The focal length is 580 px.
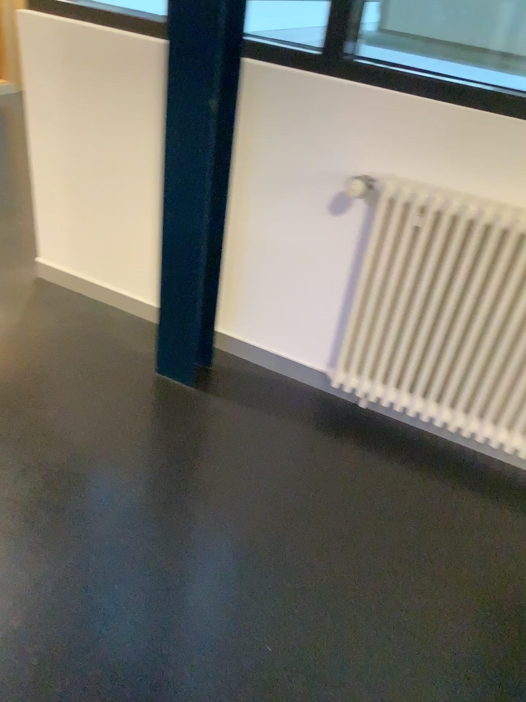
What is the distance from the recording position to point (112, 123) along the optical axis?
2117 mm

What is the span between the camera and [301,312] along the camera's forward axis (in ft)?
6.96

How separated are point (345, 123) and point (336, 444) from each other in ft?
3.37

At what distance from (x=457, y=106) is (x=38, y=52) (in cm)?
150

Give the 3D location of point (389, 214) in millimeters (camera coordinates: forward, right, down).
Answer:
(1761, 385, -392)

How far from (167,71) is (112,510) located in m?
1.33

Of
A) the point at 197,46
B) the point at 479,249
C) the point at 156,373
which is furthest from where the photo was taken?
the point at 156,373

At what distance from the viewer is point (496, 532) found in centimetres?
175

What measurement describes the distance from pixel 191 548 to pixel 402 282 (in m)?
1.00

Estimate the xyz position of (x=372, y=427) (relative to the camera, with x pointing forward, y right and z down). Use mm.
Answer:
(2078, 395, 301)

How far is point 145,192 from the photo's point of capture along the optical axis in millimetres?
2205

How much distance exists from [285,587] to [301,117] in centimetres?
135

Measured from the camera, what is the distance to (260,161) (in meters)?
1.91

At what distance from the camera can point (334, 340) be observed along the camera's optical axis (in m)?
2.10

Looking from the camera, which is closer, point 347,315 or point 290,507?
point 290,507

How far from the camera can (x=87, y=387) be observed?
2033 mm

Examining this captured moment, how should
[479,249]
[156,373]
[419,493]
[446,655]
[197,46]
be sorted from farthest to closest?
[156,373] → [419,493] → [479,249] → [197,46] → [446,655]

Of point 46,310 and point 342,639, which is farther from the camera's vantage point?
point 46,310

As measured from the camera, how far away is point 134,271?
2.41 metres

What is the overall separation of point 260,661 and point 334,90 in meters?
1.52

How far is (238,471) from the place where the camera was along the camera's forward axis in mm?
1803

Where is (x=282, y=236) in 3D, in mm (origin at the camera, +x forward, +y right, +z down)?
(2012, 70, -372)

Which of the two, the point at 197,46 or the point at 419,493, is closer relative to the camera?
the point at 197,46
